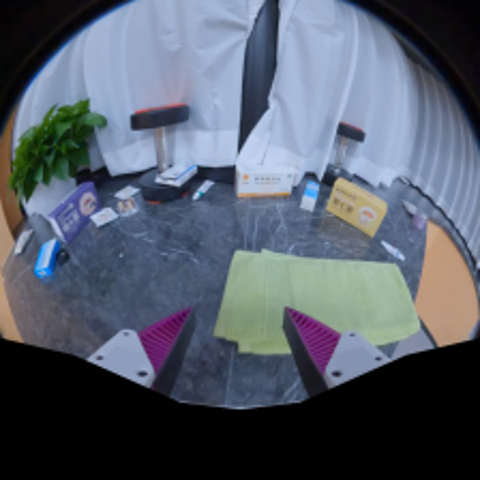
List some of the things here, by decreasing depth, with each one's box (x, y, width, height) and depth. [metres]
white tube: [193, 180, 21, 19]; 0.560 m
white packet: [114, 186, 25, 13]; 0.528 m
white and orange box: [236, 165, 60, 32]; 0.508 m
yellow box: [326, 178, 62, 60]; 0.439 m
white packet: [90, 208, 28, 19]; 0.422 m
white tube: [381, 240, 24, 21]; 0.409 m
green towel: [214, 251, 206, 103]; 0.272 m

